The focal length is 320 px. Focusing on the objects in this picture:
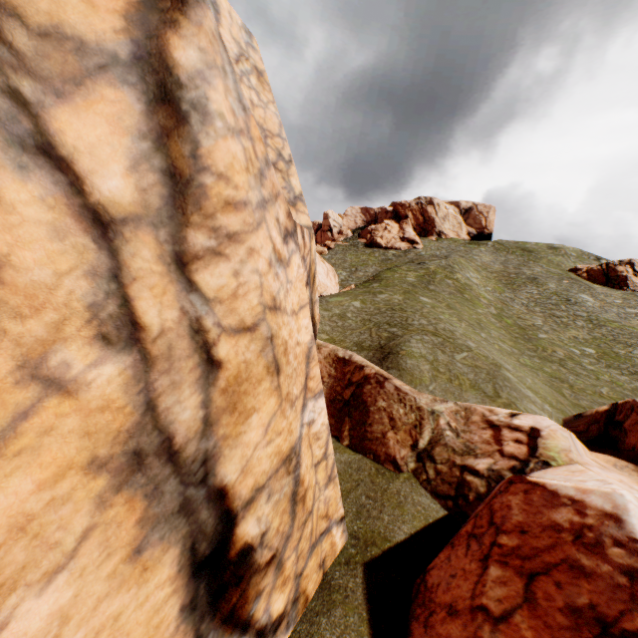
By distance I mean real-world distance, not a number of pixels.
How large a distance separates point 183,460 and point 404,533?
7.88 meters

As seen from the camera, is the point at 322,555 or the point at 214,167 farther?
the point at 322,555

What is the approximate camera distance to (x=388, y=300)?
2742 cm

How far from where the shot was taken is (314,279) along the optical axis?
924 centimetres

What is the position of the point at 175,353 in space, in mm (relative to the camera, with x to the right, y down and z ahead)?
(-1579, 380, 3521)

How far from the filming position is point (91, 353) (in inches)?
108

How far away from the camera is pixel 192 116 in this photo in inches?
142

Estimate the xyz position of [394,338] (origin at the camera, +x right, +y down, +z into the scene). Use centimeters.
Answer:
(476, 123, 2019)

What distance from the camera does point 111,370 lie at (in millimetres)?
2918

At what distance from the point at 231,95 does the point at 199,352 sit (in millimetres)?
3308

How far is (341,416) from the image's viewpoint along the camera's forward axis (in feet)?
45.7

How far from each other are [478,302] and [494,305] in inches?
92.7

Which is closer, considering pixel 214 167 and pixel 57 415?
pixel 57 415

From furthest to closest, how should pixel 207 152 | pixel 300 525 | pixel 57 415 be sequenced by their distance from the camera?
pixel 300 525 > pixel 207 152 > pixel 57 415

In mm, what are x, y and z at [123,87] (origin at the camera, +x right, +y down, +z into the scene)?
(-1872, -2215, 3049)

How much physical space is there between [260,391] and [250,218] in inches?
102

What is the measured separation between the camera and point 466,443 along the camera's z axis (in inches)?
445

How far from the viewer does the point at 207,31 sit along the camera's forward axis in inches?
143

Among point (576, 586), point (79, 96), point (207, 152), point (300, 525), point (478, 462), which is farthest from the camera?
point (478, 462)

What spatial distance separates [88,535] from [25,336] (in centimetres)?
195

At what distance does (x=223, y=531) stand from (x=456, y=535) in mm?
5961

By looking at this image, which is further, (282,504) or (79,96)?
(282,504)

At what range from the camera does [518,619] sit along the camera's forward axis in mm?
5352
